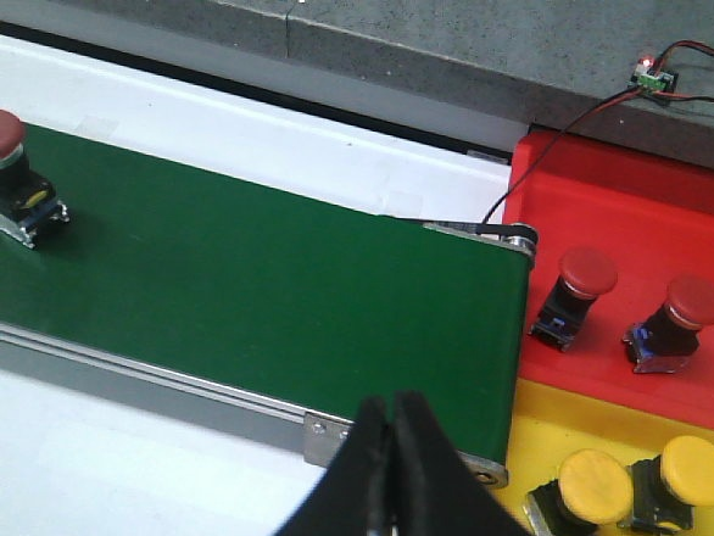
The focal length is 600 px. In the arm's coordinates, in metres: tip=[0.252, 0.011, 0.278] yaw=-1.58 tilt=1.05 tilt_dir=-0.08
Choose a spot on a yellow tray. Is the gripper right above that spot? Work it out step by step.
Yellow tray: at (586, 422)
Going straight down, the gripper lands: below the picture
Error right in the picture ≈ 0.155 m
Error up in the picture ≈ 0.129 m
Picture right, in the arm's axes = (cos(yaw), sin(yaw)) = (cos(-1.58), sin(-1.58)) = (-0.009, -1.000)
Picture up, in the arm's axes = (-sin(yaw), cos(yaw)) = (1.000, -0.009)
Move = error right × picture right + error up × picture up = 0.155 × (-0.009, -1.000) + 0.129 × (1.000, -0.009) = (0.128, -0.156) m
New position = tip + move = (0.252, 0.011) + (0.128, -0.156) = (0.380, -0.145) m
Length of the move = √(0.128² + (-0.156)²) = 0.202 m
Lined up (within 0.02 m)? 0.202 ≥ 0.02, so no
